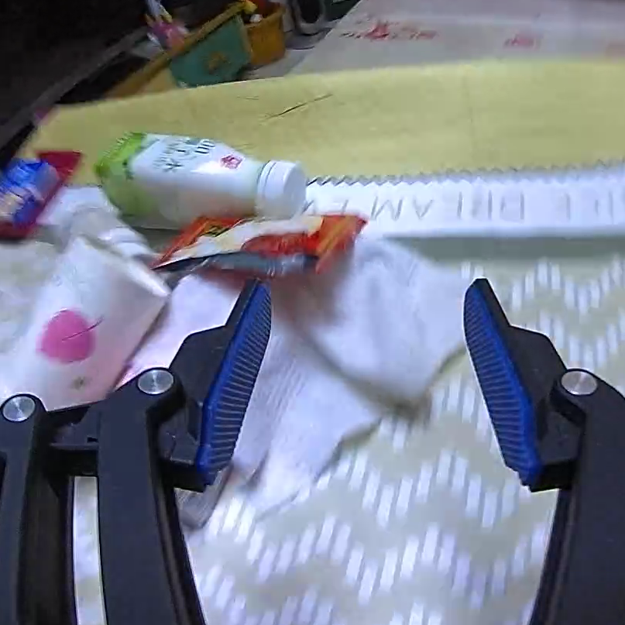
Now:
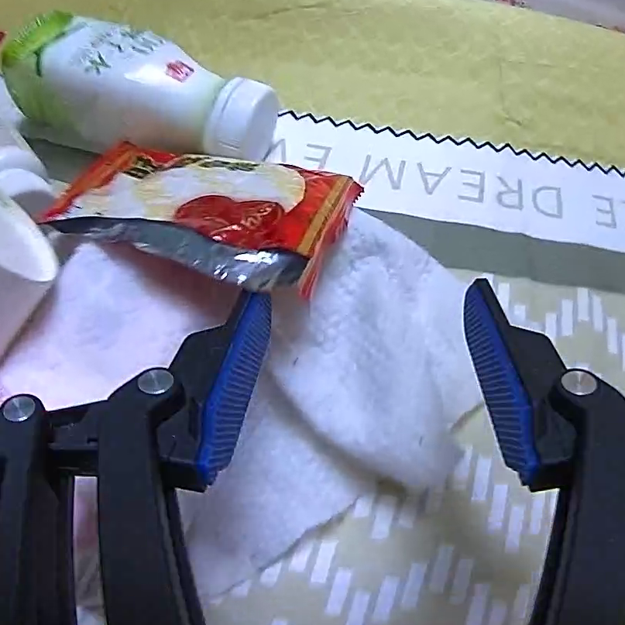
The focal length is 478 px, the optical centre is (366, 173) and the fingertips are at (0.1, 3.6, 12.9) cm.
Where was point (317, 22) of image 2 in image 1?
[328, 109]
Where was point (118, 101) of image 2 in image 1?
[192, 189]
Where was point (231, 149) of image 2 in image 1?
[276, 210]
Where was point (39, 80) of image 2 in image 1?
[131, 183]
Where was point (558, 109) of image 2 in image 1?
[522, 135]
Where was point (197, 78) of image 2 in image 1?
[245, 165]
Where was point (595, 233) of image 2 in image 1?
[553, 223]
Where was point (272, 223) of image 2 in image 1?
[300, 243]
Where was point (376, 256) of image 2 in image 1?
[376, 259]
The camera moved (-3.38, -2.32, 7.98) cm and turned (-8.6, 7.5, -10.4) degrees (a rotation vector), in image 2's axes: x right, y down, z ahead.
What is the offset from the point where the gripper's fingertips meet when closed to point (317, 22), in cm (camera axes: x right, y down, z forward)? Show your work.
Same point in image 1: (328, 109)
Lens distortion: small
Without the rotation = (328, 109) rotated by (8.6, -7.5, 10.4) degrees = (282, 20)
Parallax in x = 282 - 317 = -35 px
Pixels from centre = 282 - 366 = -84 px
Depth = (focal length * move right - pixels from centre * move ahead) / parallax = (478 * (-3.38) - (-84) * 7.98) / (-35) = (-1615.64 - (-670.32)) / (-35) = -945.32 / (-35) = 27.0 cm
Right of the camera ≈ -2.9 cm
Down from the camera ≈ -8.9 cm
From the fingertips = (right, down, depth) - fingertips = (-2.9, -8.9, 27.0) - (0.1, 3.6, 12.9) = (-3.0, -12.5, 14.1) cm
If I closed now, would that point be between the fingertips? no
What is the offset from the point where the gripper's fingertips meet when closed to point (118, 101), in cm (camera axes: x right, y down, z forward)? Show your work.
Same point in image 1: (192, 189)
Lens distortion: too large to triangulate
Depth by eye ≈ 18.2 cm
Right of the camera ≈ -10.6 cm
Down from the camera ≈ -3.1 cm
From the fingertips = (right, down, depth) - fingertips = (-10.6, -3.1, 18.2) - (0.1, 3.6, 12.9) = (-10.7, -6.7, 5.3) cm
If I closed now, would that point be between the fingertips? no
